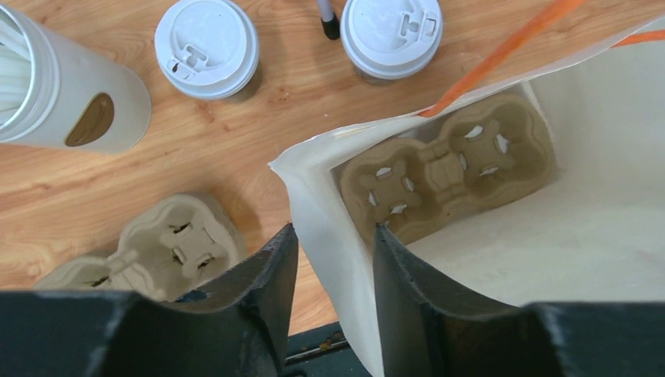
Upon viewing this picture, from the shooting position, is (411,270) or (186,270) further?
(186,270)

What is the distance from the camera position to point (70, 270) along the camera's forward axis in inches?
12.83

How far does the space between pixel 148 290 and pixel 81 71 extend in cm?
20.6

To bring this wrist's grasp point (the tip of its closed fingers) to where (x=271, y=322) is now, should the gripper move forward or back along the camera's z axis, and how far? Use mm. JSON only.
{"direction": "back", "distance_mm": 62}

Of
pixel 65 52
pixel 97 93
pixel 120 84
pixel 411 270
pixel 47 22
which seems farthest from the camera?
pixel 47 22

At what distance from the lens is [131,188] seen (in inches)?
15.58

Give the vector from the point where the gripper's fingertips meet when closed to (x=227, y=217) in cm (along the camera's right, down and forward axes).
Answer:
(-11.3, 0.9, 19.7)

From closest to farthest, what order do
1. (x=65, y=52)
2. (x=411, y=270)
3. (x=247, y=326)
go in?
(x=247, y=326) → (x=411, y=270) → (x=65, y=52)

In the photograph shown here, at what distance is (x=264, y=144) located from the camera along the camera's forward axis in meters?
0.40

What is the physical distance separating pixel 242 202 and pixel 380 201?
0.16 m

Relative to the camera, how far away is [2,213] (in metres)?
0.40

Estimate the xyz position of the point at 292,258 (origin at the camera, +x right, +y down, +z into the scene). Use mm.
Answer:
(-17, 25, 125)

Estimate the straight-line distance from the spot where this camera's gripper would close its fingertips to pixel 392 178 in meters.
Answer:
0.21

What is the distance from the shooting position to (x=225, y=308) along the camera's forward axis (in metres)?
0.06

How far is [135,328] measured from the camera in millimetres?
34

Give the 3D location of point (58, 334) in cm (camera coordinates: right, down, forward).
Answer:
(-2.7, 1.3, 3.2)

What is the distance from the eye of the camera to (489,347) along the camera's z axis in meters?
0.05

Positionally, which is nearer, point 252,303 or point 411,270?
point 252,303

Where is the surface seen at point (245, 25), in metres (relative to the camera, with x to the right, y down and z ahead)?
(-0.080, -0.142, 0.288)

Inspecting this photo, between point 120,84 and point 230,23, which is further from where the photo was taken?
point 120,84

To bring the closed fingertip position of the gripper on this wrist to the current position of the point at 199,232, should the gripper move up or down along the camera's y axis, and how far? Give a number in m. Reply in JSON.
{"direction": "down", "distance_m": 0.026}

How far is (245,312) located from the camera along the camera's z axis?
0.216 ft

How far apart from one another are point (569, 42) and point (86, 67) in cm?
50.5

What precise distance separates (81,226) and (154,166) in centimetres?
11.4

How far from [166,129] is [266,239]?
17.3 centimetres

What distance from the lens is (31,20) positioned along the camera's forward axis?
253mm

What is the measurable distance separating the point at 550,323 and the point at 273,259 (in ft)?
0.26
